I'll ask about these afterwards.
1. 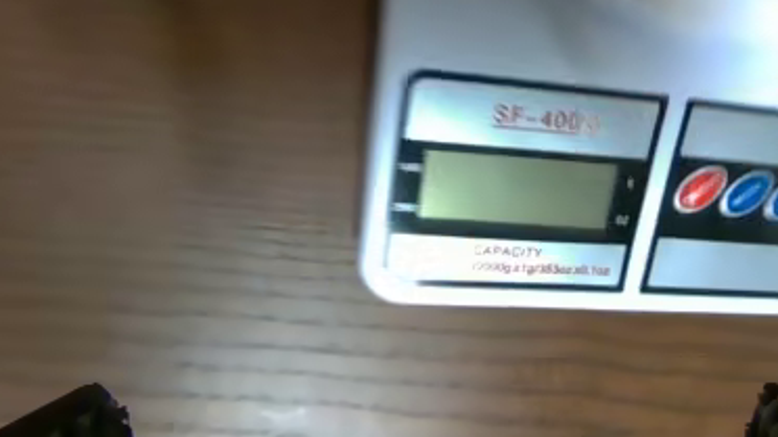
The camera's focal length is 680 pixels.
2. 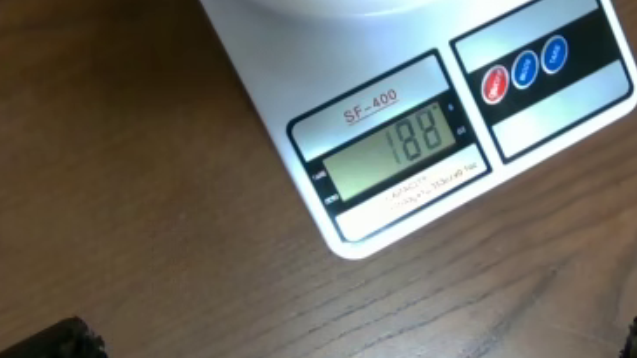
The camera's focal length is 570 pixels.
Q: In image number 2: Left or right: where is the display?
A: right
